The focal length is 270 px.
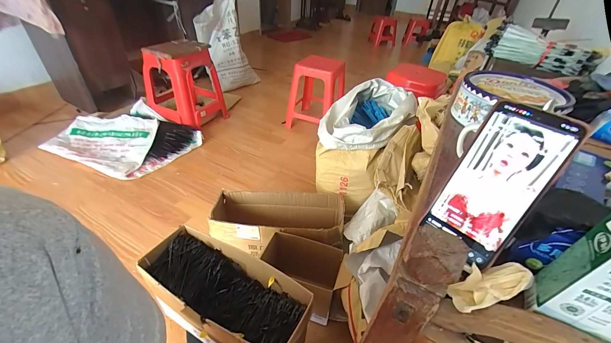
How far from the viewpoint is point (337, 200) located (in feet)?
3.48

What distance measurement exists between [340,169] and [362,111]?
0.37m

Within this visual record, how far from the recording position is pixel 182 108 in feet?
6.26

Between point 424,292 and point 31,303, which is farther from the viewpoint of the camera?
point 424,292

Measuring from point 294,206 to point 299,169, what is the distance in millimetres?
474

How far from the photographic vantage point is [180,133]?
1759 millimetres

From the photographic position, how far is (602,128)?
53.5 cm

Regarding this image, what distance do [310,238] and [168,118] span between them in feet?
4.96

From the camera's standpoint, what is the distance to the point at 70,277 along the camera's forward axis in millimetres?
161

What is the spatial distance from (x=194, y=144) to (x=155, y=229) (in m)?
0.69

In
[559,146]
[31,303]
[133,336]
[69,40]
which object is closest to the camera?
[31,303]

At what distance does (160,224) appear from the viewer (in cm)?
127.0

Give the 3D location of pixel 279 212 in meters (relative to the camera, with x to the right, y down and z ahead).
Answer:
(-0.110, 0.175, 1.162)

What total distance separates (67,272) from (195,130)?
5.689 ft

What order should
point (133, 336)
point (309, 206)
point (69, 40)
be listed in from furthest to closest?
point (69, 40)
point (309, 206)
point (133, 336)

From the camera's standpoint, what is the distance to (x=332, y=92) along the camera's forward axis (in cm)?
203.4

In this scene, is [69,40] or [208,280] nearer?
[208,280]

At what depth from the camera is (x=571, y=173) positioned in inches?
13.33

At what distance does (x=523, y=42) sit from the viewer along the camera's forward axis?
1077mm

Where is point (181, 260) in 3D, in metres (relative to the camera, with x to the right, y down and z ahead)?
(-0.289, 0.209, 0.635)

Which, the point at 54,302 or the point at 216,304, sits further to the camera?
the point at 216,304

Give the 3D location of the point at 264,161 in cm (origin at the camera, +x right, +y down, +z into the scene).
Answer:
(-25.0, -6.2, 164.6)

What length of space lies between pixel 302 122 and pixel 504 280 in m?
1.85
